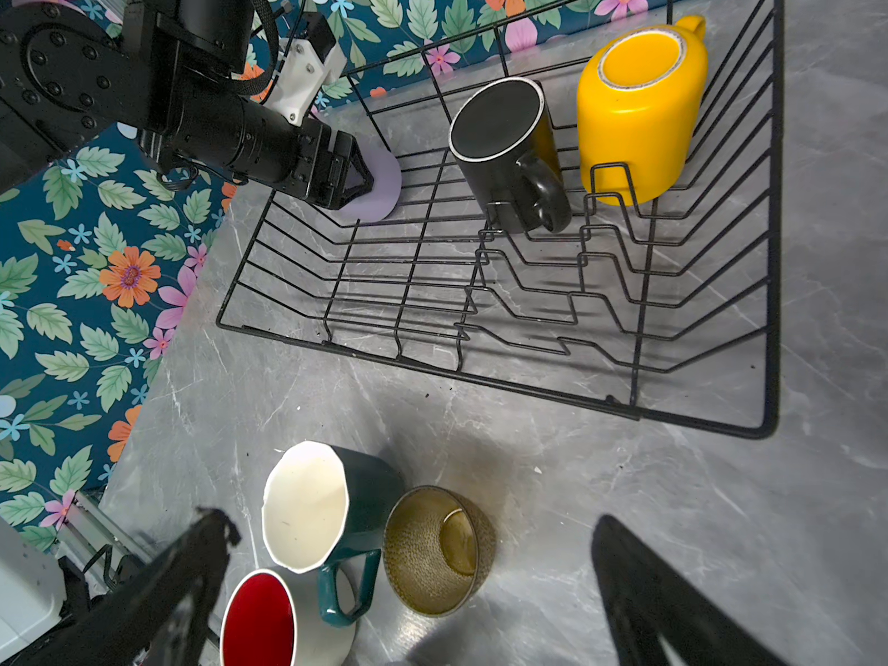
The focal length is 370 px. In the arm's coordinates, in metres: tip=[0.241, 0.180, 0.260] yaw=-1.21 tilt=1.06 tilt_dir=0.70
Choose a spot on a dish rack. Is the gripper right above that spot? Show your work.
Dish rack: pixel (621, 314)
Where the gripper would land: (566, 533)
Error right in the image: about 0.076 m
Error up in the image: about 0.154 m
Image right, in the arm's axes = (cos(yaw), sin(yaw)) = (cos(-1.21), sin(-1.21)) = (0.353, -0.936)
Image up, in the arm's axes = (-sin(yaw), cos(yaw)) = (0.936, 0.353)
Move = error right * image right + error up * image up = 0.076 * (0.353, -0.936) + 0.154 * (0.936, 0.353) = (0.171, -0.017) m
Goal = tip + move = (0.241, 0.180) + (0.171, -0.017) = (0.412, 0.163) m
Length of the move = sqrt(0.171^2 + (-0.017)^2) = 0.172 m
Lined up (within 0.02 m)? 0.172 >= 0.02, so no
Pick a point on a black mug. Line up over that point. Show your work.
Black mug: pixel (503, 148)
Where the gripper would land: (566, 533)
Error right in the image: about 0.025 m (measured in the arm's xy plane; from this camera angle, the point appears left of the landing spot)
Error up in the image: about 0.245 m
Image right, in the arm's axes = (cos(yaw), sin(yaw)) = (cos(-1.21), sin(-1.21)) = (0.353, -0.936)
Image up, in the arm's axes = (-sin(yaw), cos(yaw)) = (0.936, 0.353)
Move = error right * image right + error up * image up = 0.025 * (0.353, -0.936) + 0.245 * (0.936, 0.353) = (0.238, 0.063) m
Goal = tip + move = (0.241, 0.180) + (0.238, 0.063) = (0.479, 0.243) m
Length of the move = sqrt(0.238^2 + 0.063^2) = 0.246 m
Already lined up (within 0.02 m)? 0.246 >= 0.02, so no
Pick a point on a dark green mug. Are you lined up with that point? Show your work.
Dark green mug: pixel (307, 542)
Where the gripper would land: (566, 533)
Error right in the image: about -0.178 m
Error up in the image: about -0.004 m
Image right, in the arm's axes = (cos(yaw), sin(yaw)) = (cos(-1.21), sin(-1.21)) = (0.353, -0.936)
Image up, in the arm's axes = (-sin(yaw), cos(yaw)) = (0.936, 0.353)
Move = error right * image right + error up * image up = -0.178 * (0.353, -0.936) + (-0.004) * (0.936, 0.353) = (-0.067, 0.165) m
Goal = tip + move = (0.241, 0.180) + (-0.067, 0.165) = (0.174, 0.345) m
Length of the move = sqrt((-0.067)^2 + 0.165^2) = 0.178 m
Lined up (within 0.02 m)? 0.178 >= 0.02, so no
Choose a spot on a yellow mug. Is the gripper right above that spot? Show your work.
Yellow mug: pixel (643, 78)
Where the gripper would land: (566, 533)
Error right in the image: about 0.122 m
Error up in the image: about 0.251 m
Image right, in the arm's axes = (cos(yaw), sin(yaw)) = (cos(-1.21), sin(-1.21)) = (0.353, -0.936)
Image up, in the arm's axes = (-sin(yaw), cos(yaw)) = (0.936, 0.353)
Move = error right * image right + error up * image up = 0.122 * (0.353, -0.936) + 0.251 * (0.936, 0.353) = (0.278, -0.026) m
Goal = tip + move = (0.241, 0.180) + (0.278, -0.026) = (0.519, 0.154) m
Length of the move = sqrt(0.278^2 + (-0.026)^2) = 0.279 m
Lined up (within 0.02 m)? 0.279 >= 0.02, so no
